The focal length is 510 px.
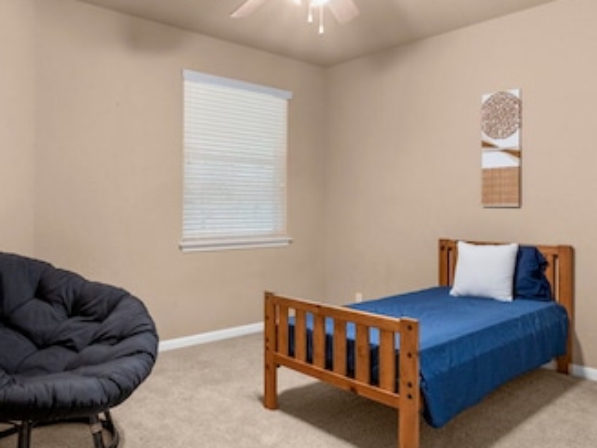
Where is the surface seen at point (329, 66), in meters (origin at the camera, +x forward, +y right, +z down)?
(4.90, 0.30, -1.53)

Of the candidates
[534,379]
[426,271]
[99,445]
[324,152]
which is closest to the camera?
[99,445]

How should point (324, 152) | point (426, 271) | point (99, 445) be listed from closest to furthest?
point (99, 445) < point (426, 271) < point (324, 152)

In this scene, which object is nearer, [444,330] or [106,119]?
[444,330]

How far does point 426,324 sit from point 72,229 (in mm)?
2381

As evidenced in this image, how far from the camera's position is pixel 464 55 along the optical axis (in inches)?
150

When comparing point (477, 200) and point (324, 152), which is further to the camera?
point (324, 152)

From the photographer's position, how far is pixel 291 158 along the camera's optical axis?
15.4ft

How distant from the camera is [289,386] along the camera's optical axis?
10.3ft

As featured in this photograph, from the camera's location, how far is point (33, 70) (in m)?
3.24

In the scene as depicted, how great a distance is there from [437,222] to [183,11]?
8.11 ft

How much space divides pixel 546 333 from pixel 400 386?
1326mm

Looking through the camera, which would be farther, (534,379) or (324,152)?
(324,152)

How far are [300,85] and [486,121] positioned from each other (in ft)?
5.92

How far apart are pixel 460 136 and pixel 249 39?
1.86 meters

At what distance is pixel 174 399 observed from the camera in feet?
9.66

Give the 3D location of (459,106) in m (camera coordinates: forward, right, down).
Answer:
(3.87, 1.23, -0.90)

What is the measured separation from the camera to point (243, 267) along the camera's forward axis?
4.38m

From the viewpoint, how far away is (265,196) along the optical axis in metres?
4.55

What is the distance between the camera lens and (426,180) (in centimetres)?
411

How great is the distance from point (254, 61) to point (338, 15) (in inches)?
70.5

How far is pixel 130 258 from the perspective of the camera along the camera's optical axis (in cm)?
372

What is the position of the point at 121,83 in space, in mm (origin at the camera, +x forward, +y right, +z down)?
(3621, -1266, -1013)
